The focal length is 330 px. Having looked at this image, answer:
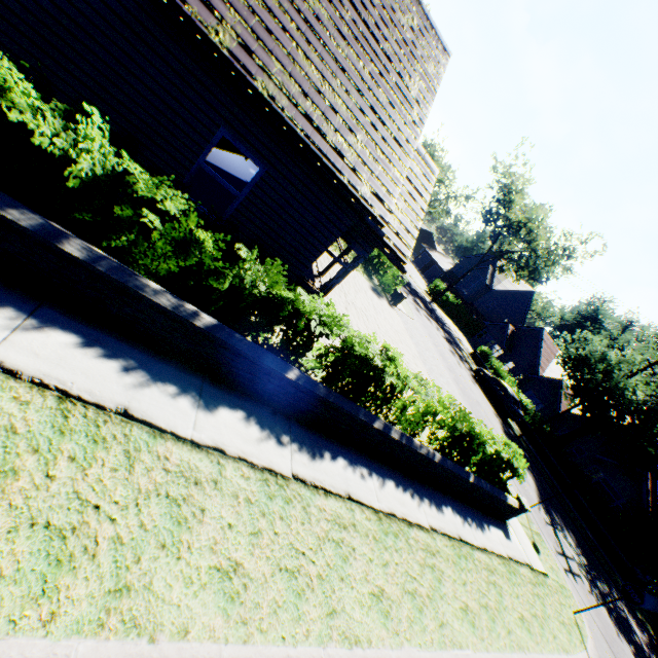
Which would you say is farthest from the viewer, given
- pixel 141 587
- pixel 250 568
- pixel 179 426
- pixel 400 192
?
pixel 400 192

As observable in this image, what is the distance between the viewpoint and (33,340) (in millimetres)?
3686

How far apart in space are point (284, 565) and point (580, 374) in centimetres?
2897

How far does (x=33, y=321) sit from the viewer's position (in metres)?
3.82

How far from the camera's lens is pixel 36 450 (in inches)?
121

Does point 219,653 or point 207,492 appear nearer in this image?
point 219,653

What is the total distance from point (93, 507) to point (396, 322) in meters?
16.9

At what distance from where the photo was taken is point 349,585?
185 inches

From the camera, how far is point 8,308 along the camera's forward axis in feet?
12.2

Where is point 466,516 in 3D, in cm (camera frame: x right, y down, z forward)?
(374, 511, 897)

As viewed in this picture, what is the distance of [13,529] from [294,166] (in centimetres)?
646

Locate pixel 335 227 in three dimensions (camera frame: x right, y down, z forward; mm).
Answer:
(150, -2267, 7363)

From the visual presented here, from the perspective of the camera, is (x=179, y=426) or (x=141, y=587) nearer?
(x=141, y=587)

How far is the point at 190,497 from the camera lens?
12.6ft

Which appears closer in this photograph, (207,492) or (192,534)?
(192,534)

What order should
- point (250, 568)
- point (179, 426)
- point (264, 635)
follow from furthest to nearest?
point (179, 426) → point (250, 568) → point (264, 635)

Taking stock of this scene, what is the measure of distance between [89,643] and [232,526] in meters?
1.59

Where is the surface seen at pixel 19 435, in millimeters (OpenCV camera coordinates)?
(-2880, 989, 3057)

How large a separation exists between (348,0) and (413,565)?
1156cm

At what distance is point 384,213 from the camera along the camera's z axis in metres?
7.23

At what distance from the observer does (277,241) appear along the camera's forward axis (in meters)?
7.38

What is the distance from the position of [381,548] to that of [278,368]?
11.8 ft

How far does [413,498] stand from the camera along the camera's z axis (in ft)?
24.8
